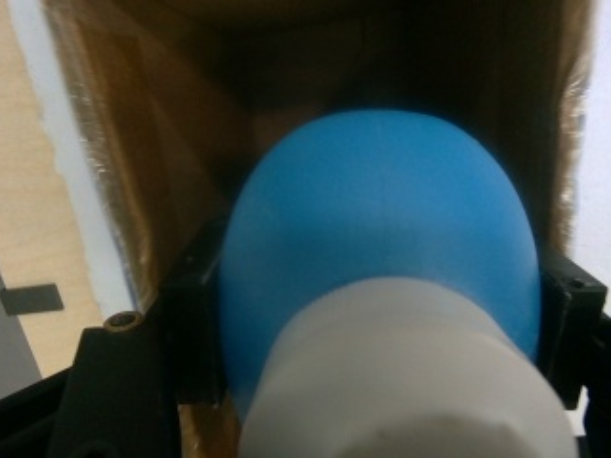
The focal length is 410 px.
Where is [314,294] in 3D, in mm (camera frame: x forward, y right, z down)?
(70, 2, 11)

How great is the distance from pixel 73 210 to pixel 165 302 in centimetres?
23.1

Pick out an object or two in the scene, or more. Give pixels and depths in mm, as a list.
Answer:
- blue bottle (380, 249): 69 mm
- white cap (409, 380): 46 mm

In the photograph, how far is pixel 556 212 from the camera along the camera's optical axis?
0.276 feet

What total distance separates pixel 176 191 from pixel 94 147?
0.022m

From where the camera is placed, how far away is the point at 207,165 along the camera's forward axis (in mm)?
146

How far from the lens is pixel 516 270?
0.242ft

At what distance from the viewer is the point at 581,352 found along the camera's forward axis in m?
0.075

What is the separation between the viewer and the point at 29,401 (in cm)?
6.8

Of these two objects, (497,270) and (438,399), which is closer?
(438,399)

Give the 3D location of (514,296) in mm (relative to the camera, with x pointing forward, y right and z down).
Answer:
(73, 38, 12)

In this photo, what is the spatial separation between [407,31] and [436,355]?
0.212m

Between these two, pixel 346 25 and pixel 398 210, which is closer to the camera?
pixel 398 210

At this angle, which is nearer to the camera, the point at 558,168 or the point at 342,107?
the point at 558,168

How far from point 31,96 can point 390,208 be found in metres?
0.263

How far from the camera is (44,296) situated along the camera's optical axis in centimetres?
29.0

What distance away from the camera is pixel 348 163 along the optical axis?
0.074 m

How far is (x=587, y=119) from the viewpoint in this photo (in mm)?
228
